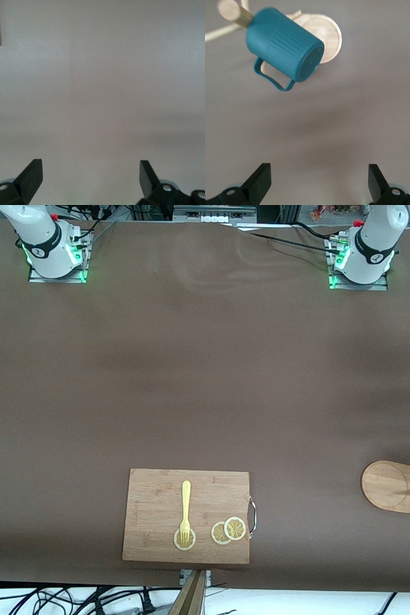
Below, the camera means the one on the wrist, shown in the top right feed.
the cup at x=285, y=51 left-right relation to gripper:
left
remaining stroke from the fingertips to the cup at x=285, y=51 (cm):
8.2
